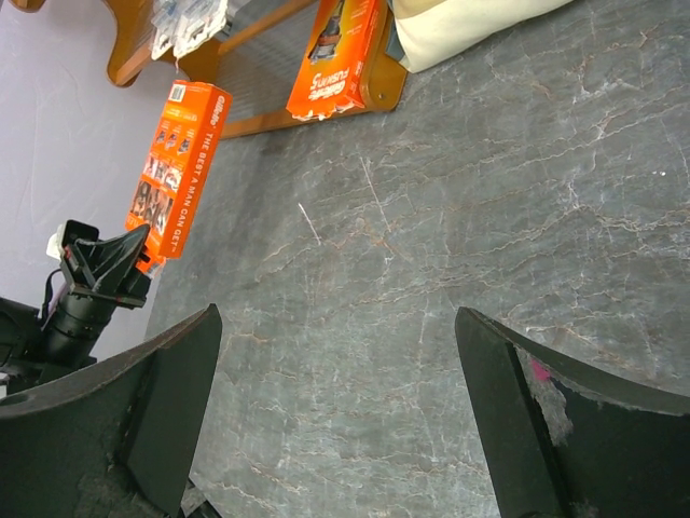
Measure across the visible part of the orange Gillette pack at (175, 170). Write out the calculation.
Real size ≈ 20.0 cm
Edges: (143, 269), (204, 84)
Size in pixels = sqrt((204 - 143)^2 + (269 - 84)^2) = 195 px
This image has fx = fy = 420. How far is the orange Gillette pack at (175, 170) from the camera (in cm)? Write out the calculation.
Distance = focal length * real size / size in pixels = 420 * 20.0 / 195 = 43.1 cm
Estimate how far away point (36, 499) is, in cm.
6.2
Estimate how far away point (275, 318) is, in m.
0.439
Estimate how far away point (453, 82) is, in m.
0.341
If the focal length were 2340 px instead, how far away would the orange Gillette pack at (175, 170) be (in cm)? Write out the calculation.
Distance = focal length * real size / size in pixels = 2340 * 20.0 / 195 = 240.0 cm
